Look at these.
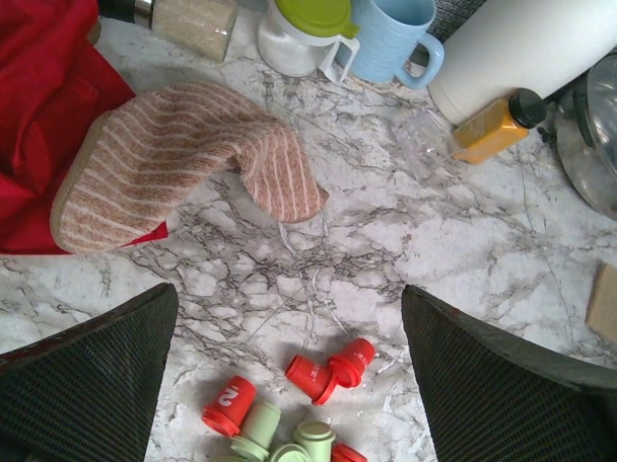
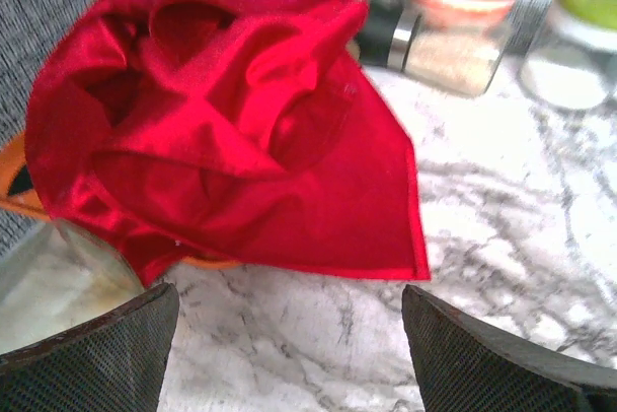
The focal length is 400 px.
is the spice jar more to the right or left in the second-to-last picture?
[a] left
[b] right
b
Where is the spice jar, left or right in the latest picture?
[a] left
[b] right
b
